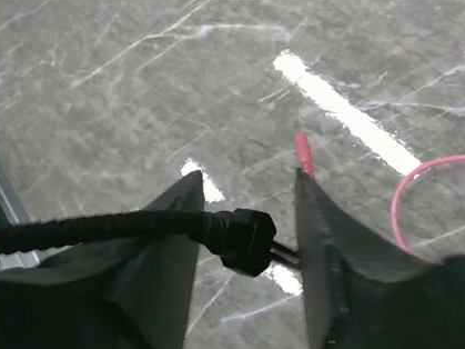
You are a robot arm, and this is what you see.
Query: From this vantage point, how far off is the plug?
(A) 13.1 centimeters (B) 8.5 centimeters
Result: (A) 13.1 centimeters
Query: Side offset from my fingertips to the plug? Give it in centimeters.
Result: Left 0.2 centimeters.
